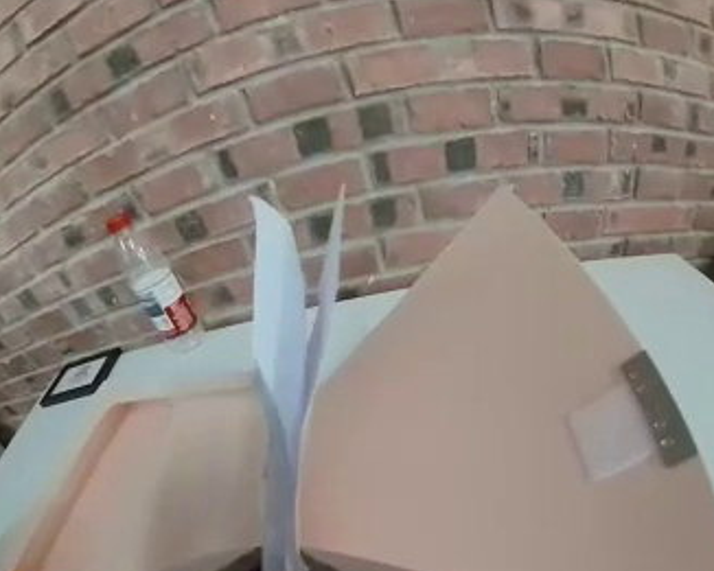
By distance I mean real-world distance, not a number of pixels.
(1) How far does the spot at x=110, y=324 sit from the spot at x=123, y=438?
Solution: approximately 28.0 cm
(2) Please report the distance between the lens and the spot at x=206, y=169.
Solution: approximately 41.4 cm
(3) nearer the camera? the spot at x=53, y=550 or the spot at x=294, y=160
Solution: the spot at x=53, y=550
(4) i need the depth for the spot at x=110, y=324
Solution: approximately 48.5 cm
(5) What's the camera's distance to the spot at x=123, y=438?
Solution: approximately 29.0 cm
